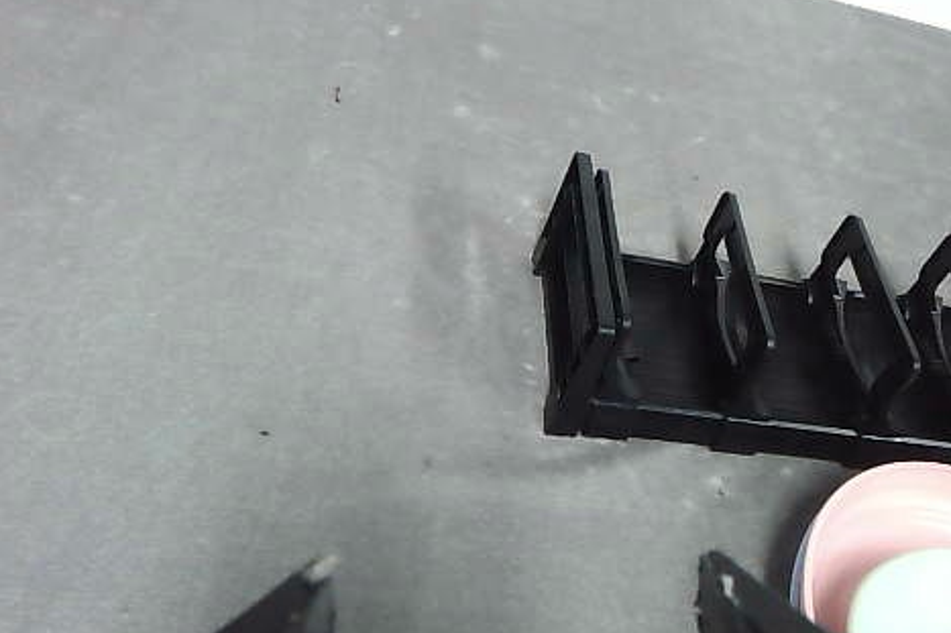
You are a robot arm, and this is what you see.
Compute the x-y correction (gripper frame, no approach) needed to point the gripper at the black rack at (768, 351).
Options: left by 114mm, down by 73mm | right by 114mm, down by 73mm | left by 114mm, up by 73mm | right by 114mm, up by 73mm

right by 114mm, down by 73mm

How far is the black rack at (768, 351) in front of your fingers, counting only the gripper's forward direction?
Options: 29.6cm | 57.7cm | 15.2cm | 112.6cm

29.6cm

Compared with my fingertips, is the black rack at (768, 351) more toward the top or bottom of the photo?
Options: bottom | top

top

